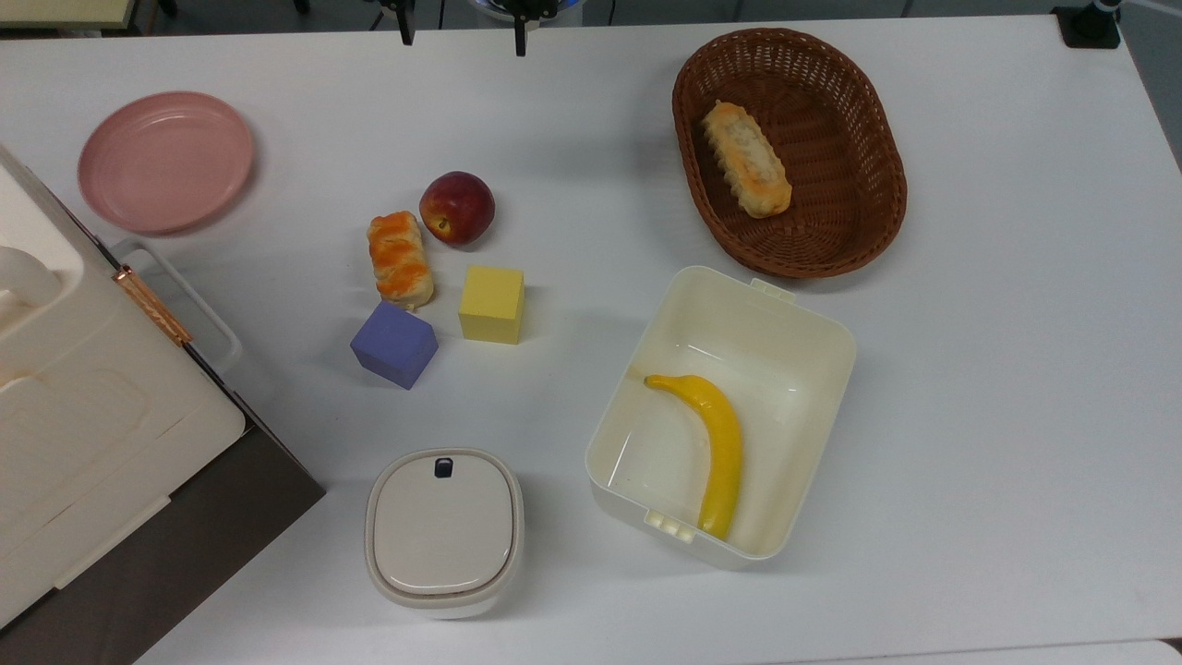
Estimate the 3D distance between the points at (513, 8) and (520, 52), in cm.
4.5
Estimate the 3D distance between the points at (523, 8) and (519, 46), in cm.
3.8
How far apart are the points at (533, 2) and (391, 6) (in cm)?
10.9
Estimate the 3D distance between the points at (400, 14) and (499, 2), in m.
0.085
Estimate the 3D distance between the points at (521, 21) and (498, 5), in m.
0.025
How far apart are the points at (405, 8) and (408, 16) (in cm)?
1.1
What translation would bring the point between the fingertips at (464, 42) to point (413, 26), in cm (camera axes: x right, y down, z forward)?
-4.1, -1.2, -0.4
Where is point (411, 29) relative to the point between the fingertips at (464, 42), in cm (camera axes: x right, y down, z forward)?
-4.2, -0.8, -0.7
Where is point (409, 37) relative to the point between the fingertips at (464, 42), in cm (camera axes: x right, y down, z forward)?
-4.3, -0.1, -0.9
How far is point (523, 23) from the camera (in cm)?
64.5
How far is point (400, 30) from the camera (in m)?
0.664
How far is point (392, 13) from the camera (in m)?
0.648
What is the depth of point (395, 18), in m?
0.653
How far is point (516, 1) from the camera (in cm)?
62.2
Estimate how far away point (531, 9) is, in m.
0.632
